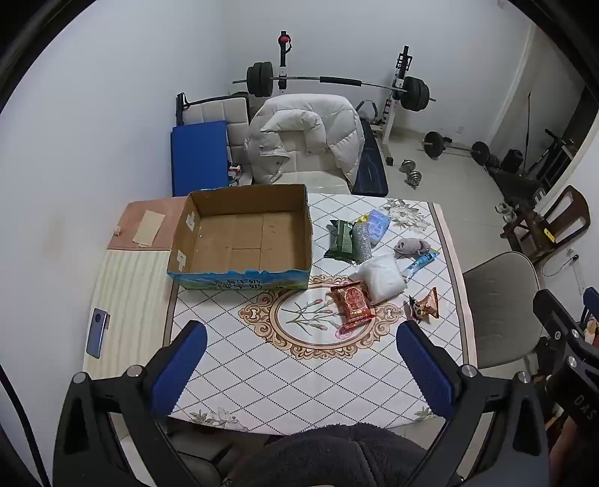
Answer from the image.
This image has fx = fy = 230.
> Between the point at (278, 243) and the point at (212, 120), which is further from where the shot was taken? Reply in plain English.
Between the point at (212, 120) and the point at (278, 243), the one lying at greater depth is the point at (212, 120).
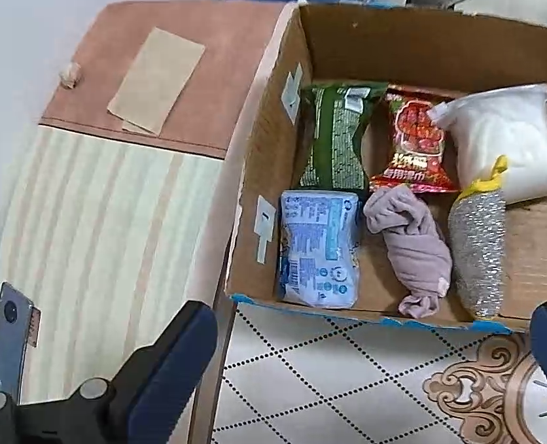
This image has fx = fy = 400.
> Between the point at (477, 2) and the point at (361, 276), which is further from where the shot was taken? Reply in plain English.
Between the point at (361, 276) and the point at (477, 2), the one lying at greater depth is the point at (477, 2).
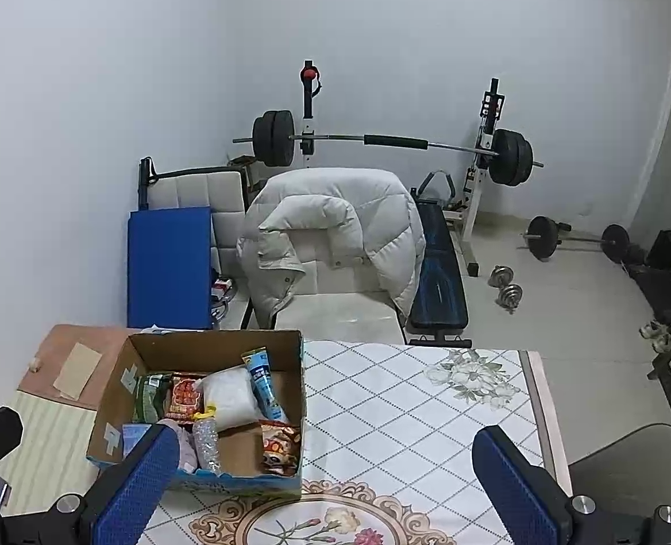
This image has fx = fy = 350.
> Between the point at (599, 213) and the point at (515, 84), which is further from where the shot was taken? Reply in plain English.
Between the point at (515, 84) and the point at (599, 213), the one lying at greater depth is the point at (599, 213).
